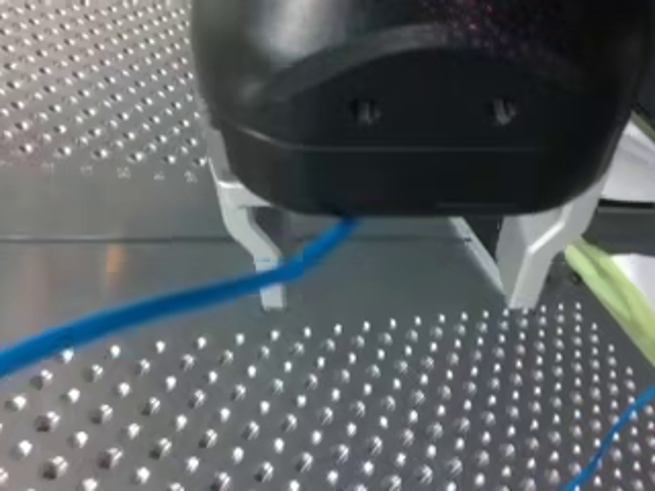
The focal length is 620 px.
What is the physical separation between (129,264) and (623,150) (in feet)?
2.202

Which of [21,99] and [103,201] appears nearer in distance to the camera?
[103,201]

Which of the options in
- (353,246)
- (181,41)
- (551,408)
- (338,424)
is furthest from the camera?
(181,41)

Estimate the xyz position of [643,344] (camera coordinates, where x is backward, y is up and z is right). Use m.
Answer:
(-0.463, -0.075, 0.240)

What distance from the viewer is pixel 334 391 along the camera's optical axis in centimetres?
31.5

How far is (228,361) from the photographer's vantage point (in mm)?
302

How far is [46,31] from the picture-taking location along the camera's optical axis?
1.451 ft

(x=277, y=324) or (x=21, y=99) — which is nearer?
(x=277, y=324)

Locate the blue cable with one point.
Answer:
(164, 301)

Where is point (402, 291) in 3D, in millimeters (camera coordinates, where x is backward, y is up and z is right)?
(-393, -29, 48)

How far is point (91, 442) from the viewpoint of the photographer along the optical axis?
24.8 cm

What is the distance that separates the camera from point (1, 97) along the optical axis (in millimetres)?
377

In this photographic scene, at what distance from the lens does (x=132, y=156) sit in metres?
0.384

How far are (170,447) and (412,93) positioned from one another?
22.3 cm

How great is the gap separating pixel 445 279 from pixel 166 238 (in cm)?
18.7

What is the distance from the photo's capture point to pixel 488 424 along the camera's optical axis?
13.42 inches

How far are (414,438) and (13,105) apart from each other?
298 millimetres

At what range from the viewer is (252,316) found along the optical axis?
0.329 metres
